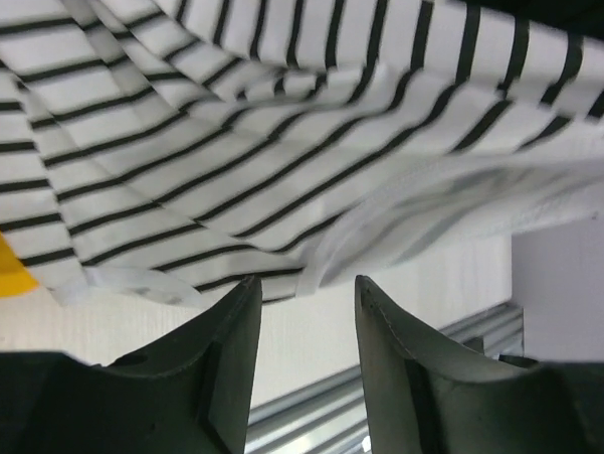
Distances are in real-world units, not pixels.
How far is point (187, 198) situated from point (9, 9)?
0.112m

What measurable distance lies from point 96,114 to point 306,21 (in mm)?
112

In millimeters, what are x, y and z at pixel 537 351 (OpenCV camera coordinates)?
(482, 255, 791)

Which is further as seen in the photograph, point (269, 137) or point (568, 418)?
point (269, 137)

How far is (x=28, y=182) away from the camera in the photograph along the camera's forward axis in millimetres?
193

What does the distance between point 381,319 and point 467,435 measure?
50mm

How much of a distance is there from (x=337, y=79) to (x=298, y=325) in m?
0.278

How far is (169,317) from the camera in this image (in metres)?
0.307

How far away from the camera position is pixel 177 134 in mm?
212

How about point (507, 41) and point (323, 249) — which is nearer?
point (507, 41)

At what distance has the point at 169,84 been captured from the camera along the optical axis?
0.181 meters

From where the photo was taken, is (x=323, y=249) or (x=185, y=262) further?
(x=185, y=262)

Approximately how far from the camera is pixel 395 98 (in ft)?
0.591

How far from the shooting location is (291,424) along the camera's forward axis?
0.394m

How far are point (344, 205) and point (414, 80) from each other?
6.7 centimetres

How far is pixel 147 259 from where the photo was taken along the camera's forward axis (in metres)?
0.228

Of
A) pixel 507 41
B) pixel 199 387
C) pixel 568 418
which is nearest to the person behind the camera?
pixel 568 418

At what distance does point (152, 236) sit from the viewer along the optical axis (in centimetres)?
22.8

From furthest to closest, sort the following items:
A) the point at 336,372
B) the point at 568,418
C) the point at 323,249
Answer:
the point at 336,372 → the point at 323,249 → the point at 568,418

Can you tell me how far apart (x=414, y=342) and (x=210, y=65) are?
0.510ft

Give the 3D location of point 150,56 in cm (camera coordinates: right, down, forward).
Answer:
(-6.8, -7.6, 17.5)

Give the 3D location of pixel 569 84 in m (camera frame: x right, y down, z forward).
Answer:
(0.116, -0.062, 0.168)

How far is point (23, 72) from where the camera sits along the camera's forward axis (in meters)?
0.181
